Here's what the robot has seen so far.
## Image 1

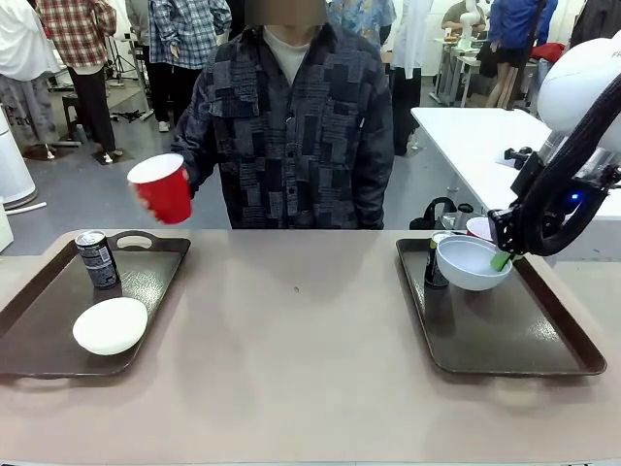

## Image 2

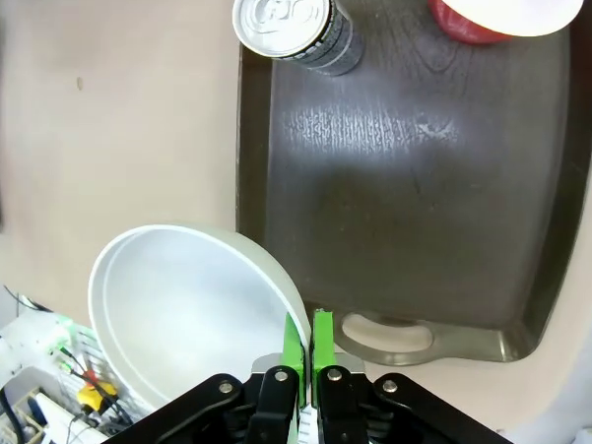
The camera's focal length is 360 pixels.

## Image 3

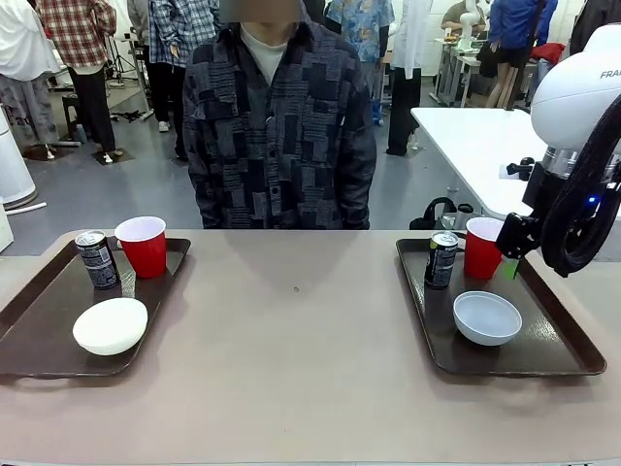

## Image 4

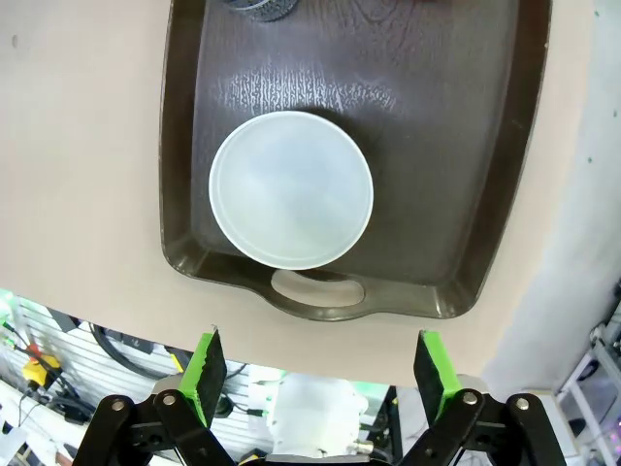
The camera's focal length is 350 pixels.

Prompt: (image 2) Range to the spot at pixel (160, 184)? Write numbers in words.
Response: three hundred fifty-five millimetres

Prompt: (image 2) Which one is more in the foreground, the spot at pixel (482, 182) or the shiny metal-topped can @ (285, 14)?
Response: the shiny metal-topped can @ (285, 14)

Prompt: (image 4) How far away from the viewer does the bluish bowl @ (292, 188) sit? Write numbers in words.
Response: two hundred eighty-six millimetres

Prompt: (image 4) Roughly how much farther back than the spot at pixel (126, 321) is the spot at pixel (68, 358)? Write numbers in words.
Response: two hundred eighty-one millimetres

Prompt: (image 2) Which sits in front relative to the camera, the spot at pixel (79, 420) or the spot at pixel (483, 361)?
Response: the spot at pixel (483, 361)

